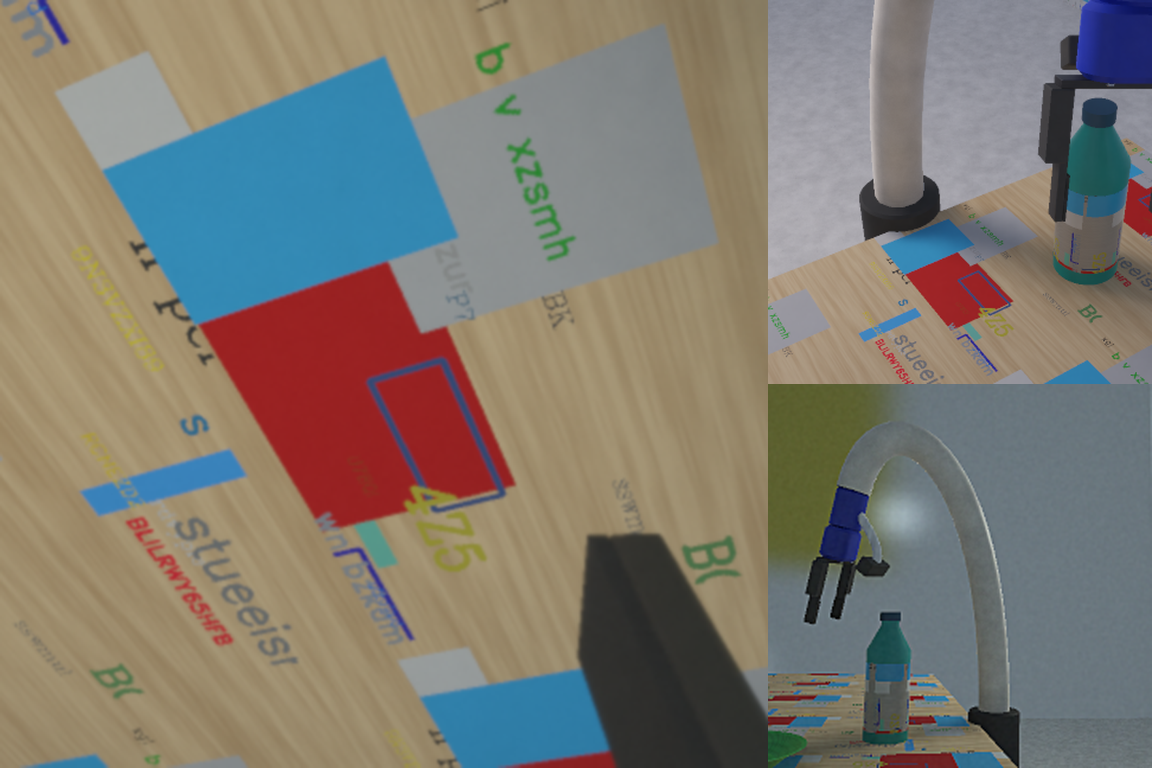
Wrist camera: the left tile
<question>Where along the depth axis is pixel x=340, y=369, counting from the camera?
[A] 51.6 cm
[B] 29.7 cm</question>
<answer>[B]</answer>
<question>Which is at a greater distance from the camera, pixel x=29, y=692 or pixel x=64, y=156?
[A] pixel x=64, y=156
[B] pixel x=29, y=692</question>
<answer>[B]</answer>
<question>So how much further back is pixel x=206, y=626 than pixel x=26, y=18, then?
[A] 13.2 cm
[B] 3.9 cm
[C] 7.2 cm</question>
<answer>[A]</answer>
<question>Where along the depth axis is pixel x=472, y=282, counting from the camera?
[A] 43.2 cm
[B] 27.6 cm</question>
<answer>[B]</answer>
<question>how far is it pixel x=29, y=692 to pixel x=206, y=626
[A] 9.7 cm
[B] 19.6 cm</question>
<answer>[A]</answer>
